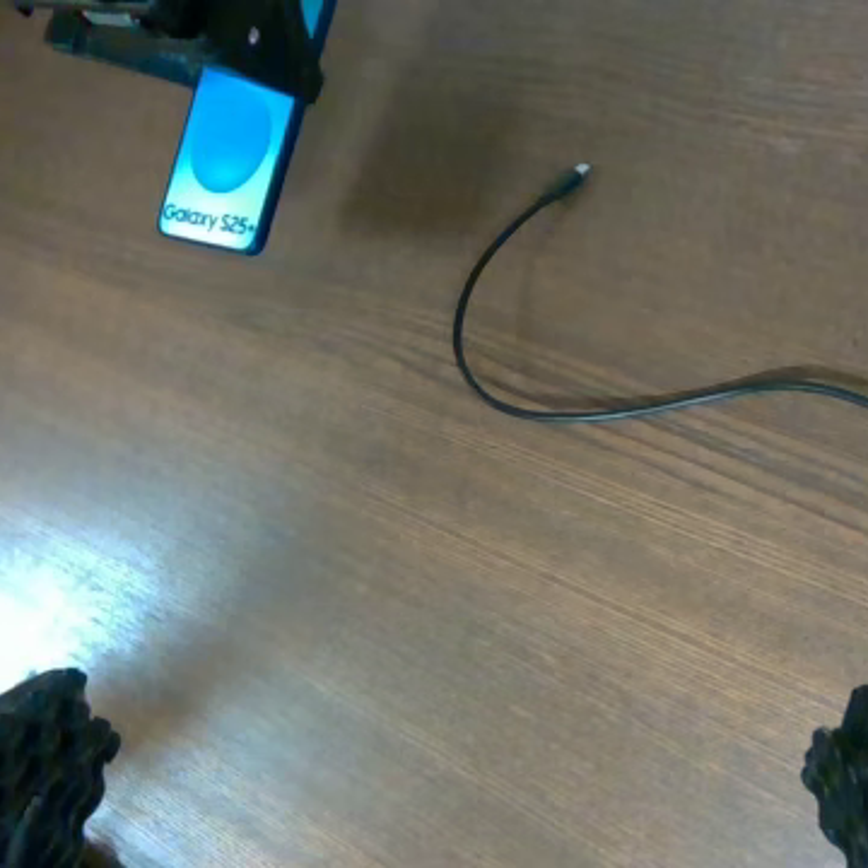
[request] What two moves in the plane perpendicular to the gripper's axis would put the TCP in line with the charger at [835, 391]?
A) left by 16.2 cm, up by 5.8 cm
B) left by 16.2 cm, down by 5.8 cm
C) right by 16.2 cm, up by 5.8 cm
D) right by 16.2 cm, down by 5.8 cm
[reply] D
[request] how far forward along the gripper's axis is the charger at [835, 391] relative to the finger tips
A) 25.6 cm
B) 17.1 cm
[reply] A
